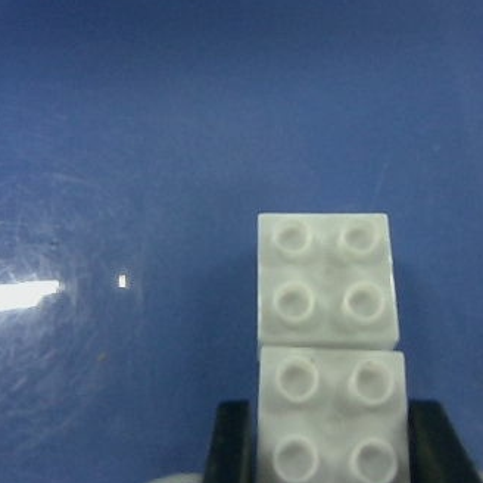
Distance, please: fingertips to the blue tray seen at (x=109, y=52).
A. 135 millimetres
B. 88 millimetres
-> A.
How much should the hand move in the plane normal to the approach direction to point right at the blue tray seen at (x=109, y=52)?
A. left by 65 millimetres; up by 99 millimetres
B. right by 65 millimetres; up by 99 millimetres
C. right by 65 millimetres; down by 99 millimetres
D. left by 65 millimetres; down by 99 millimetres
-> A.
